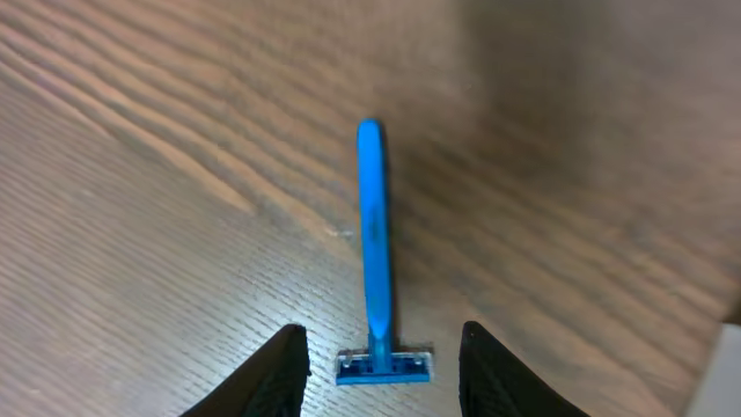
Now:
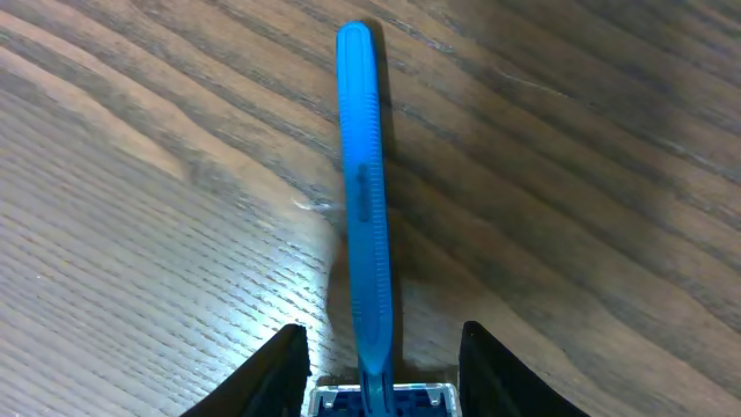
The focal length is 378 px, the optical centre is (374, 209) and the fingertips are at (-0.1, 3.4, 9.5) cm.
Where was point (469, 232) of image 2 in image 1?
[439, 251]
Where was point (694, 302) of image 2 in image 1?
[582, 297]
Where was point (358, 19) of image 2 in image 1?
[371, 116]
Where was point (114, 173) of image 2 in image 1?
[205, 209]
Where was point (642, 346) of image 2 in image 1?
[551, 325]
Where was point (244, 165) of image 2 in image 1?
[294, 206]
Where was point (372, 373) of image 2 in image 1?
[377, 338]
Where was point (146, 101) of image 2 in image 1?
[231, 163]
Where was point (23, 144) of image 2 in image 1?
[143, 188]
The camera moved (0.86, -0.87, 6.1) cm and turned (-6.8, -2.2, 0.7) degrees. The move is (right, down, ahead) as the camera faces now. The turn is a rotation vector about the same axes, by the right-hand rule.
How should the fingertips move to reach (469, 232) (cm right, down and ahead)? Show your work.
Match in image 1: (439, 251)
Lens distortion: small
Corrected for the turn = (439, 251) rotated by (6.8, 2.2, -0.7) degrees = (454, 205)
Parallax in y = 205 - 232 = -27 px
Pixels from centre = 205 - 209 = -4 px
Depth = (focal length * move down - pixels from centre * move ahead) / parallax = (378 * (-0.87) - (-4) * 6.1) / (-27) = (-328.86 - (-24.4)) / (-27) = -304.46 / (-27) = 11.3 cm
Right of the camera = (x - centre x) * depth / focal length = (469 - 374) * 11.3 / 378 = 2.8 cm
Down from the camera = (y - centre y) * depth / focal length = (232 - 209) * 11.3 / 378 = 0.7 cm
From the fingertips = (right, down, depth) - fingertips = (2.8, 0.7, 11.3) - (-0.1, 3.4, 9.5) = (2.9, -2.7, 1.8) cm
Is that point where the fingertips would close? no
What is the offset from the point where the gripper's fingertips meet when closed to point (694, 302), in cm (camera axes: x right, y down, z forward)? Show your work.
Match in image 1: (582, 297)
Lens distortion: small
Corrected for the turn = (582, 297) rotated by (6.8, 2.2, -0.7) degrees = (598, 250)
Parallax in x = 598 - 694 = -96 px
Pixels from centre = 598 - 374 = 224 px
Depth = (focal length * move right - pixels from centre * move ahead) / parallax = (378 * 0.86 - 224 * 6.1) / (-96) = (325.08 - 1366.4) / (-96) = -1041.32 / (-96) = 10.8 cm
Right of the camera: about 9.3 cm
Down from the camera: about 2.7 cm
From the fingertips = (right, down, depth) - fingertips = (9.3, 2.7, 10.8) - (-0.1, 3.4, 9.5) = (9.4, -0.7, 1.3) cm
Is that point where the fingertips would close? no
